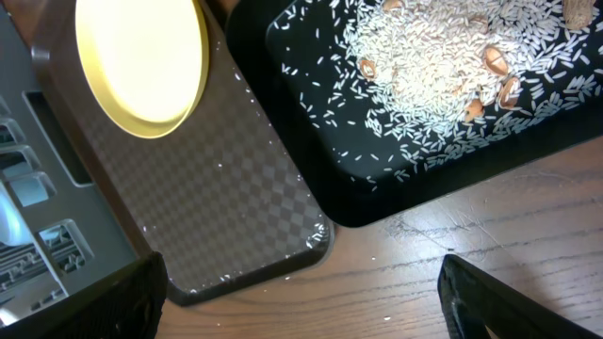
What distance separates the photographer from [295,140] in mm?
254

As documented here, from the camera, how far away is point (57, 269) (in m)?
0.358

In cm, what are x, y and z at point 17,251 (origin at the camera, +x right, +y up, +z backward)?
(-43.4, -12.9, -46.8)

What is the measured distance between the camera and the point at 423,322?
266 mm

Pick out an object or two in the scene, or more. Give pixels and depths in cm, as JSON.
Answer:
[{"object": "black tray", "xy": [311, 174], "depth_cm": 24.6}, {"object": "rice", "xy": [433, 56], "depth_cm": 20.1}, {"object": "brown tray", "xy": [236, 188], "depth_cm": 31.8}, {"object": "plate", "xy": [141, 56], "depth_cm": 32.4}]

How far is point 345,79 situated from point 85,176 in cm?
38.4

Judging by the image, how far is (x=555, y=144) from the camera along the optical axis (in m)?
0.166

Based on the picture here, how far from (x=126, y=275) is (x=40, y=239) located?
38.2 cm

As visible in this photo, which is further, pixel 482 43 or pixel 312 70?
pixel 312 70

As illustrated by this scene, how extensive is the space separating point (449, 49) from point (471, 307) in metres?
0.168

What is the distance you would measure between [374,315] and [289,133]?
0.620 feet

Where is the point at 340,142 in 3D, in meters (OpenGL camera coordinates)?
(0.035, 0.021, -0.252)

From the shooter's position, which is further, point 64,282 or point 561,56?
point 64,282

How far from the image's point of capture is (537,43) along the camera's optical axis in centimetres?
17.7

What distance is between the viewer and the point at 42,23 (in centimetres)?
37.5

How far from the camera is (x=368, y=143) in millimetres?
241

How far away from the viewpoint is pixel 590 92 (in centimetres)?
17.5
